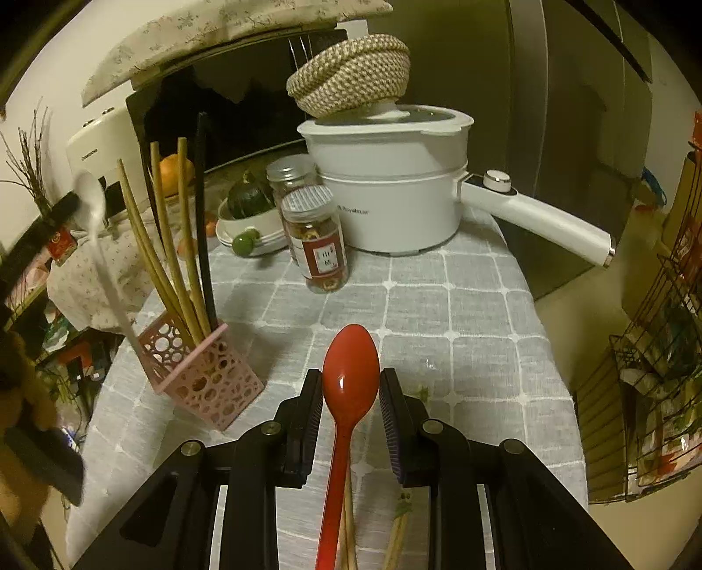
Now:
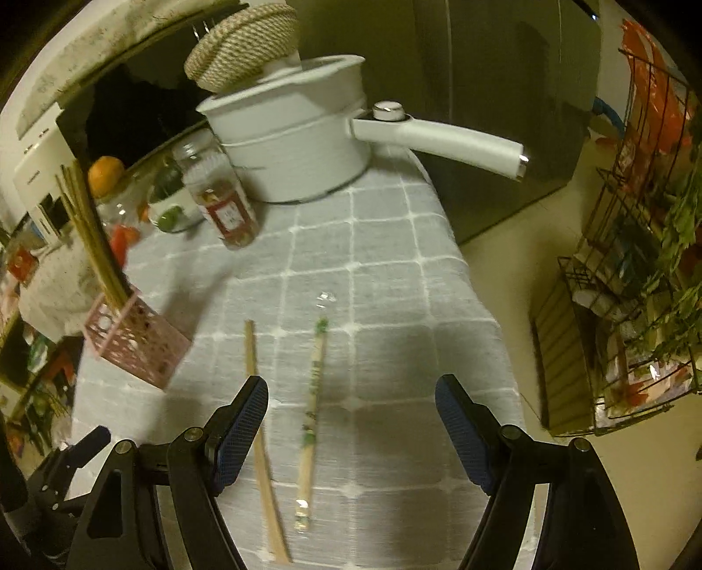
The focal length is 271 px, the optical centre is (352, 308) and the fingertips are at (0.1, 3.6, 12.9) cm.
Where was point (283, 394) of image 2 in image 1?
[377, 460]
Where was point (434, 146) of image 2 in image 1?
[533, 224]
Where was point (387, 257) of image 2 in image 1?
[483, 330]
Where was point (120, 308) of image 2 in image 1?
[200, 340]
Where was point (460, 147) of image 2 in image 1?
[557, 229]
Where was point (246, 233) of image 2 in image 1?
[336, 278]
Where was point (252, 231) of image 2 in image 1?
[342, 277]
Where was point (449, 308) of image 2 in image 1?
[538, 386]
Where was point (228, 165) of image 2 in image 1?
[334, 201]
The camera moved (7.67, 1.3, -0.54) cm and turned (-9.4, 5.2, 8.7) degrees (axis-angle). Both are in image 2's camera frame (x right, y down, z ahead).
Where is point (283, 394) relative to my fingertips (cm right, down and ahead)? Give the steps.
Match in image 1: (377, 460)
Lens distortion: too large to triangulate
Depth ≈ 21.8 cm
Right of the camera ≈ -5.9 cm
Down from the camera ≈ 7.4 cm
Offset = (right, down, depth) - fingertips = (-5.9, 7.4, 21.8) - (0.1, 3.6, 12.9) = (-6.0, 3.8, 8.9) cm
Between the fingers? no
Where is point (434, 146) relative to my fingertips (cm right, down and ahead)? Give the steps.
Match in image 1: (533, 224)
Lens distortion: too large to triangulate
Depth ≈ 23.8 cm
Right of the camera ≈ 8.6 cm
Down from the camera ≈ -17.1 cm
Offset = (right, down, depth) - fingertips = (8.6, -17.1, 23.8) - (0.1, 3.6, 12.9) = (8.5, -20.7, 10.9) cm
Between the fingers? no
